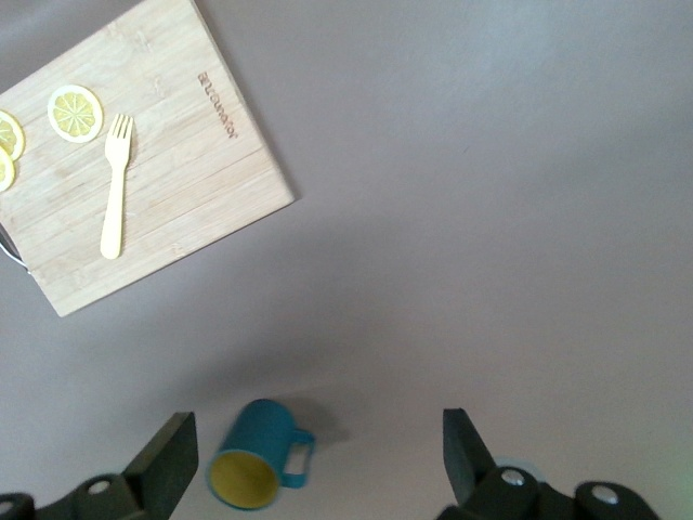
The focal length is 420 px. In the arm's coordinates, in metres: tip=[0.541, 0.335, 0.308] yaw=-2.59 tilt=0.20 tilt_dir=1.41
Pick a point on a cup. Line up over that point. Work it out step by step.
Cup: at (246, 476)
Spot straight below the gripper: (372, 242)
Error right in the image ≈ -0.141 m
Error up in the image ≈ -0.262 m
Image right, in the arm's axes = (cos(yaw), sin(yaw)) = (cos(-2.59), sin(-2.59)) = (-0.852, -0.524)
Image up, in the arm's axes = (-sin(yaw), cos(yaw)) = (0.524, -0.852)
Move = error right × image right + error up × image up = -0.141 × (-0.852, -0.524) + (-0.262) × (0.524, -0.852) = (-0.017, 0.297) m
New position = tip + move = (0.541, 0.335) + (-0.017, 0.297) = (0.524, 0.632) m
Length of the move = √((-0.017)² + 0.297²) = 0.297 m
Already lined up (within 0.02 m)? 0.297 ≥ 0.02, so no
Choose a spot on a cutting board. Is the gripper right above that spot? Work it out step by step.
Cutting board: at (206, 178)
Spot straight below the gripper: (372, 242)
Error right in the image ≈ -0.176 m
Error up in the image ≈ 0.072 m
Image right, in the arm's axes = (cos(yaw), sin(yaw)) = (cos(-2.59), sin(-2.59)) = (-0.852, -0.524)
Image up, in the arm's axes = (-sin(yaw), cos(yaw)) = (0.524, -0.852)
Move = error right × image right + error up × image up = -0.176 × (-0.852, -0.524) + 0.072 × (0.524, -0.852) = (0.188, 0.031) m
New position = tip + move = (0.541, 0.335) + (0.188, 0.031) = (0.729, 0.366) m
Length of the move = √(0.188² + 0.031²) = 0.191 m
Lined up (within 0.02 m)? 0.191 ≥ 0.02, so no
